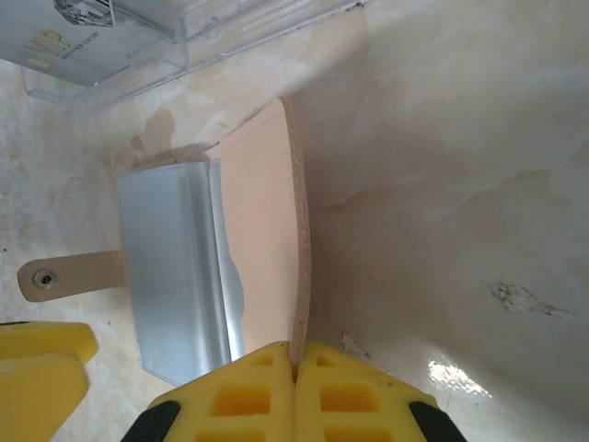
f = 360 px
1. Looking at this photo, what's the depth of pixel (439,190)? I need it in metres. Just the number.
0.094
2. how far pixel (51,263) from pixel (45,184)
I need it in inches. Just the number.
4.6
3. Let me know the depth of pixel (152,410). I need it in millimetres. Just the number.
61
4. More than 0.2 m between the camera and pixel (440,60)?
no
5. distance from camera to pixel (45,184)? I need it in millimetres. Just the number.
272
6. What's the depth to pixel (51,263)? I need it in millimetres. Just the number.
187
